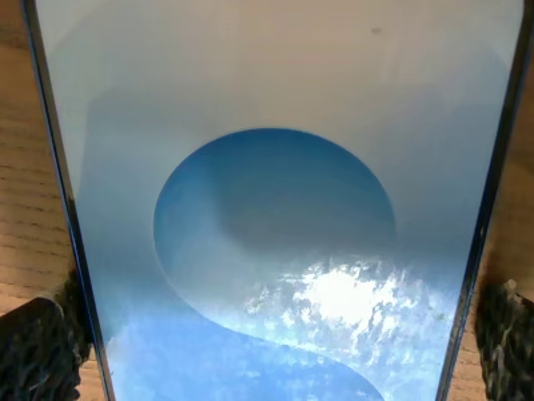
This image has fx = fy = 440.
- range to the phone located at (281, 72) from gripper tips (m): 0.054
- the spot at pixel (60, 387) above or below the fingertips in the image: below
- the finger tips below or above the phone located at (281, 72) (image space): below
